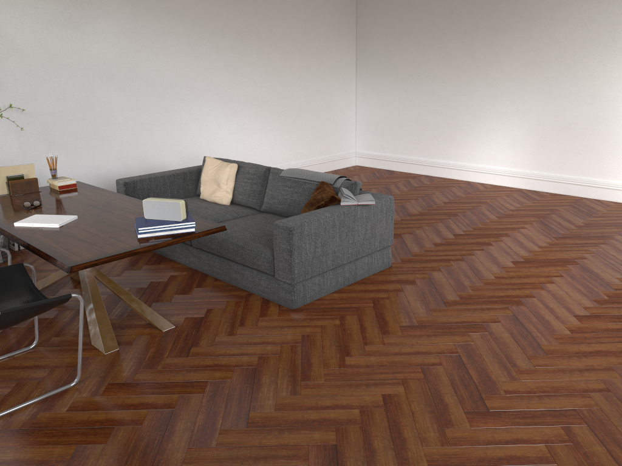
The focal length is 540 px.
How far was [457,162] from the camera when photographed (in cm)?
826

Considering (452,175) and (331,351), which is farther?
(452,175)

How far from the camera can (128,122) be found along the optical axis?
21.2ft

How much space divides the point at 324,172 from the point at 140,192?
4134 mm

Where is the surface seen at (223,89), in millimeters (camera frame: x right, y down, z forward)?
(-1189, -2120, 7346)

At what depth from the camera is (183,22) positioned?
265 inches

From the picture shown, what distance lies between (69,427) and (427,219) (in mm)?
4512

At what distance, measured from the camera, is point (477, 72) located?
7.70 metres

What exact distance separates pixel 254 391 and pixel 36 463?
1.10m

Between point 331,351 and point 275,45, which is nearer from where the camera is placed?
point 331,351

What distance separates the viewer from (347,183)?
4589mm

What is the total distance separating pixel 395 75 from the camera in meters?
8.67

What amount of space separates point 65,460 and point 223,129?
563 centimetres

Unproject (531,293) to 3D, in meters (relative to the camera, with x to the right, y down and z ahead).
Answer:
(1.71, 0.38, 4.18)

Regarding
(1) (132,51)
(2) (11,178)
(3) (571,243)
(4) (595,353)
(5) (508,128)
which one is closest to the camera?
(4) (595,353)

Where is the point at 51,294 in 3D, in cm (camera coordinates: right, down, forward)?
(-210, 40, 436)

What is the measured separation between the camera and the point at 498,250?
5.16m

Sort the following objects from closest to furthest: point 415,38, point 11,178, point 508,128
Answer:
point 11,178, point 508,128, point 415,38

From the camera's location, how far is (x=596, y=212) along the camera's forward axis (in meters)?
6.35

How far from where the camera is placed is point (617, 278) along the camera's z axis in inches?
174

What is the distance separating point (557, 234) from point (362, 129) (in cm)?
457

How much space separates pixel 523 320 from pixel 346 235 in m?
1.44

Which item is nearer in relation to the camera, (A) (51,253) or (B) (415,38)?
(A) (51,253)
